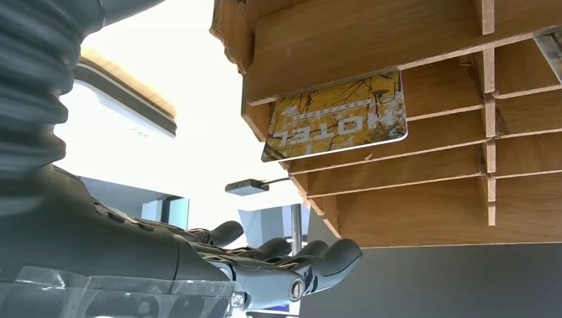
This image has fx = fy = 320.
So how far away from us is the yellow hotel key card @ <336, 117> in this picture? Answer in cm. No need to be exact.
13 centimeters
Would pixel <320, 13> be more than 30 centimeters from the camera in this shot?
no
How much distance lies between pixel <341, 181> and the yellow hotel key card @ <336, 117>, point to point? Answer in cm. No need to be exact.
8 centimeters
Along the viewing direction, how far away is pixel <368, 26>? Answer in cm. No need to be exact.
14 centimeters
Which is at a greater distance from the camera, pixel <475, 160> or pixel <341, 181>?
pixel <341, 181>
